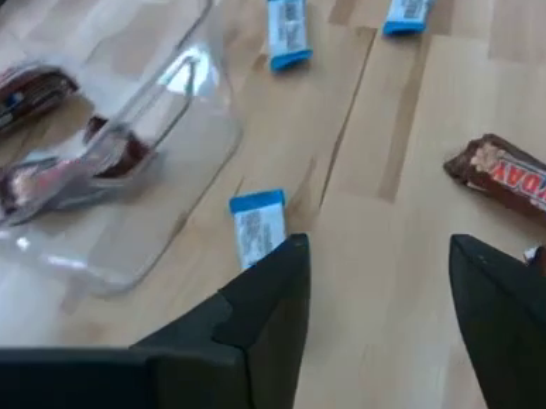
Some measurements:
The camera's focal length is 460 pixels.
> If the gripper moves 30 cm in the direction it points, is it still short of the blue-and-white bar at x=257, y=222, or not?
No
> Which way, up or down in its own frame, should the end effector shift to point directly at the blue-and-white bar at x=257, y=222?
Down
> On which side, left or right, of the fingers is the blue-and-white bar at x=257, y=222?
Left
